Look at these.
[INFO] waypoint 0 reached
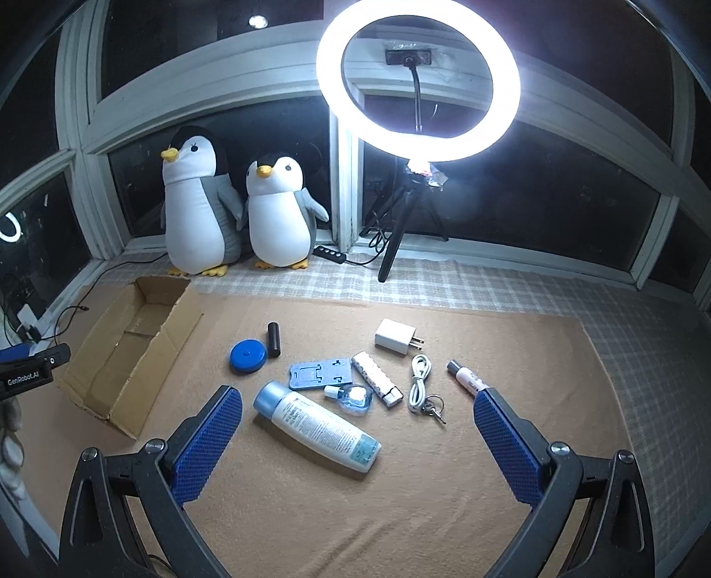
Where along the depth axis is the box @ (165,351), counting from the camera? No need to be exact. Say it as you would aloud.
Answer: thirty-one centimetres
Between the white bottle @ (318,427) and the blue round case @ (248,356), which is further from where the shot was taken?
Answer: the blue round case
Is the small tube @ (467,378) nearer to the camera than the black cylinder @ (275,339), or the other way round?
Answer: the small tube
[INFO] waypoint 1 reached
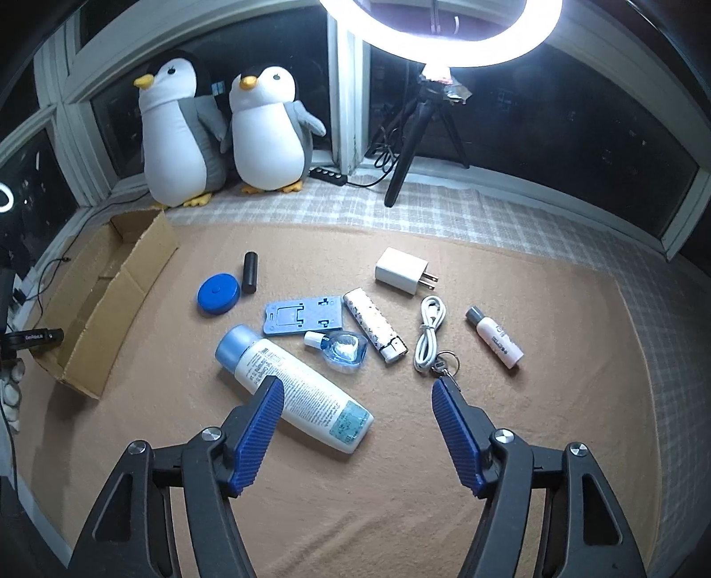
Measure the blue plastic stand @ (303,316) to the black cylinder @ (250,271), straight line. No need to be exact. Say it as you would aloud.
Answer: eight centimetres
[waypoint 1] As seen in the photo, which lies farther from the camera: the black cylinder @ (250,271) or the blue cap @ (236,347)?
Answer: the black cylinder
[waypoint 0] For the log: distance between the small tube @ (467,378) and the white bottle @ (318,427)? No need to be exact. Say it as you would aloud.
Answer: nineteen centimetres
